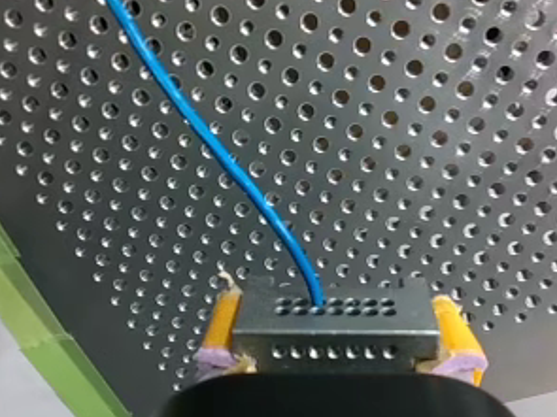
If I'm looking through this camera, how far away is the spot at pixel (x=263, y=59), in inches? 11.7 in
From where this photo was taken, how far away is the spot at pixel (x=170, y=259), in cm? 36.3 cm
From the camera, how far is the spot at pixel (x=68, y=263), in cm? 37.6 cm
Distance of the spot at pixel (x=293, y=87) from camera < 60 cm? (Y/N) Y
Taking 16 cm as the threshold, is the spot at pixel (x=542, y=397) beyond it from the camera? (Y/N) Y
